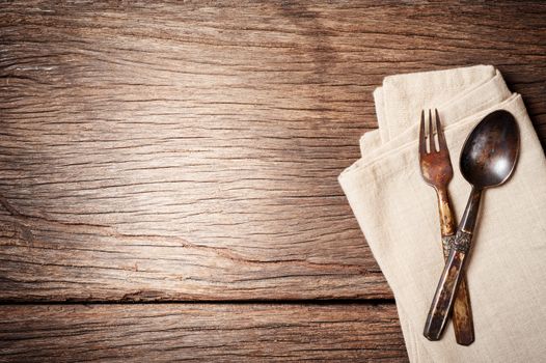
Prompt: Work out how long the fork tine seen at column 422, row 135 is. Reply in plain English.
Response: close to 3 centimeters

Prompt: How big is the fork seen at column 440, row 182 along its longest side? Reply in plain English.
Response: I make the fork seen at column 440, row 182 about 16 centimeters.

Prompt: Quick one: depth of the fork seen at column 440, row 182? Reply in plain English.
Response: Its depth is about 33 centimeters.

